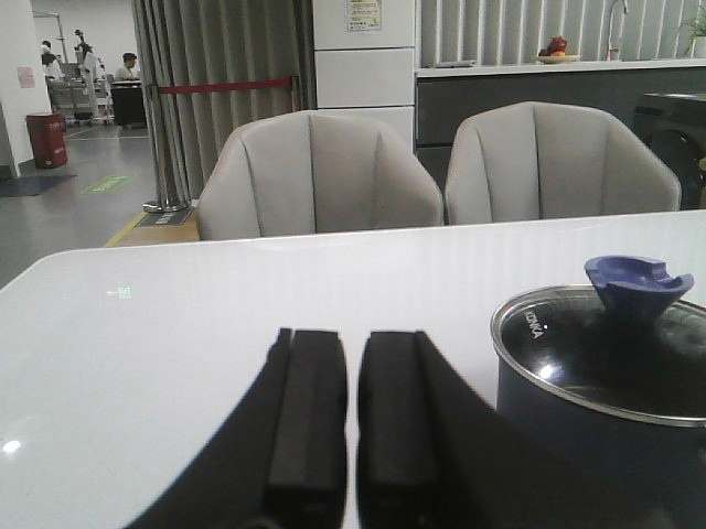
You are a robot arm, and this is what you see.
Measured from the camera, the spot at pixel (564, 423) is 307 mm away.
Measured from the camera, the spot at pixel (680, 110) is 2121 mm away.
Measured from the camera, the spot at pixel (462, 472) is 70 mm away.
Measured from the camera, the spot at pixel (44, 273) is 774 mm away.
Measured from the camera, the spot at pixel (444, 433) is 80 mm away.
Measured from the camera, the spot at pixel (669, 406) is 292 mm away.
